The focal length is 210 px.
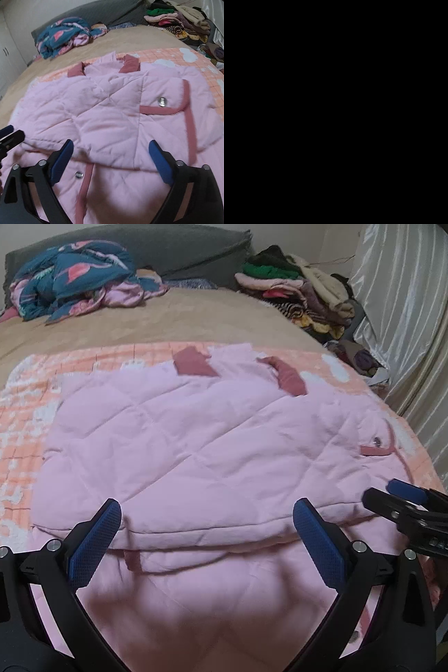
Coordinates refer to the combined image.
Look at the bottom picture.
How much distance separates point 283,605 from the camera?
0.428 feet

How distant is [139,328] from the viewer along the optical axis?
508 millimetres

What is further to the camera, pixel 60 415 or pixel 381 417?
pixel 381 417

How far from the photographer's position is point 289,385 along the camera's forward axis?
0.346 m

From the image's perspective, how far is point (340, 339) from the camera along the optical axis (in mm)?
1415

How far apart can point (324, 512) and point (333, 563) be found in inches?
3.61

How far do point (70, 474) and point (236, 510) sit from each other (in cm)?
12.4

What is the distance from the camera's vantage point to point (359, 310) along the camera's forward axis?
1.221 m

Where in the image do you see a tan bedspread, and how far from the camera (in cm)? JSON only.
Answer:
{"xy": [103, 331], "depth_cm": 47.2}

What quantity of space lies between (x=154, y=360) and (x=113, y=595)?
0.390m

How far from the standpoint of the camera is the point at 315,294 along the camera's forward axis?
3.819 feet

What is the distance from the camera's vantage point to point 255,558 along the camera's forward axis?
0.522ft

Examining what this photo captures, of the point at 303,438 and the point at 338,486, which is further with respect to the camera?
the point at 303,438

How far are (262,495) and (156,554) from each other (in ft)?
0.274

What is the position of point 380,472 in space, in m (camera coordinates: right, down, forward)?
(0.200, 0.031, 0.215)

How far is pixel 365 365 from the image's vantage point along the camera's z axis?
3.857ft

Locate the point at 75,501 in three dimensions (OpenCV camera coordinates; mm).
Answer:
(-102, 38, 118)

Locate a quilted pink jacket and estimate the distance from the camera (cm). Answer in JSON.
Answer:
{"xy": [193, 437], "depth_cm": 16.5}

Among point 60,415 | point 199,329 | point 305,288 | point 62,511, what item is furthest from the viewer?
point 305,288
